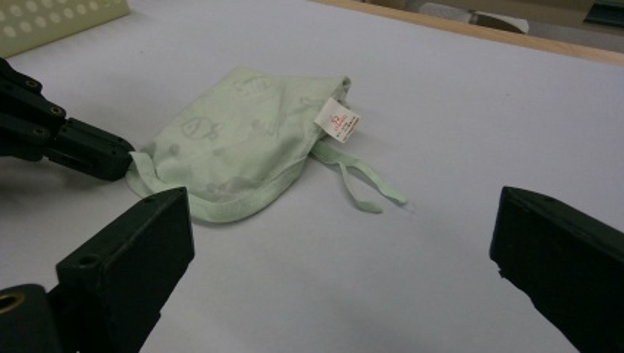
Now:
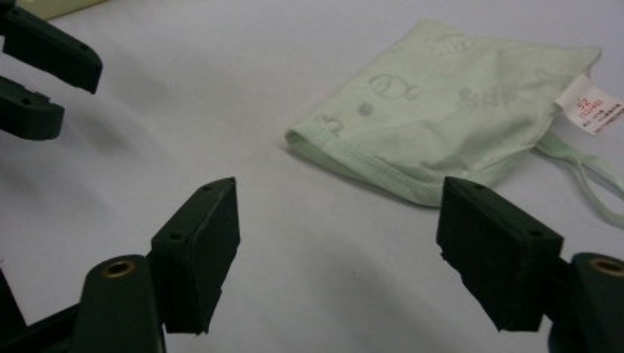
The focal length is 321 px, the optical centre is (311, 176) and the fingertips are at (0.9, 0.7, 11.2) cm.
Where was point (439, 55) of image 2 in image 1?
[244, 94]
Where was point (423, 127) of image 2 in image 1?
[220, 157]
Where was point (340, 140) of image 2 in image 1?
[153, 178]
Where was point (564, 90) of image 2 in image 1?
[319, 111]
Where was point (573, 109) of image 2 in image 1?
[329, 125]
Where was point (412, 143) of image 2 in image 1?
[207, 172]
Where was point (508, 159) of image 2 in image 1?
[286, 172]
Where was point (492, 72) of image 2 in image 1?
[277, 104]
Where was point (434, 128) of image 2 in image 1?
[230, 157]
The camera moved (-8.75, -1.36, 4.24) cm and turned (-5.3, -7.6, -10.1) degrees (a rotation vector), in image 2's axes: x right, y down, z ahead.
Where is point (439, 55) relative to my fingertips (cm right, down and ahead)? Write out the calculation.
In image 1: (244, 94)
Lens distortion: small
Corrected for the turn = (244, 94) rotated by (5.3, 7.6, 10.1) degrees = (304, 56)
Shift in x = 304 - 439 = -135 px
Pixels from centre = 304 - 311 = -7 px
Depth = (focal length × move right - pixels from centre × move ahead) / shift = (321 × (-8.75) - (-7) × 4.24) / (-135) = (-2808.75 - (-29.68)) / (-135) = -2779.07 / (-135) = 20.6 cm
Right of the camera = (x - centre x) × depth / focal length = (439 - 311) × 20.6 / 321 = 8.2 cm
Down from the camera = (y - centre y) × depth / focal length = (55 - 176) × 20.6 / 321 = -7.8 cm
From the fingertips = (right, down, depth) - fingertips = (8.2, -7.8, 20.6) - (0.9, 0.7, 11.2) = (7.3, -8.5, 9.4) cm
If I closed now, would that point be between the fingertips? no
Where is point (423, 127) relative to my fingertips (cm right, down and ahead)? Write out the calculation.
In image 1: (220, 157)
Lens distortion: small
Corrected for the turn = (220, 157) rotated by (5.3, 7.6, 10.1) degrees = (271, 116)
Shift in x = 271 - 423 = -152 px
Pixels from centre = 271 - 311 = -40 px
Depth = (focal length × move right - pixels from centre × move ahead) / shift = (321 × (-8.75) - (-40) × 4.24) / (-152) = (-2808.75 - (-169.6)) / (-152) = -2639.15 / (-152) = 17.4 cm
Right of the camera = (x - centre x) × depth / focal length = (423 - 311) × 17.4 / 321 = 6.1 cm
Down from the camera = (y - centre y) × depth / focal length = (127 - 176) × 17.4 / 321 = -2.7 cm
From the fingertips = (right, down, depth) - fingertips = (6.1, -2.7, 17.4) - (0.9, 0.7, 11.2) = (5.2, -3.4, 6.2) cm
If I closed now, would that point be between the fingertips? no
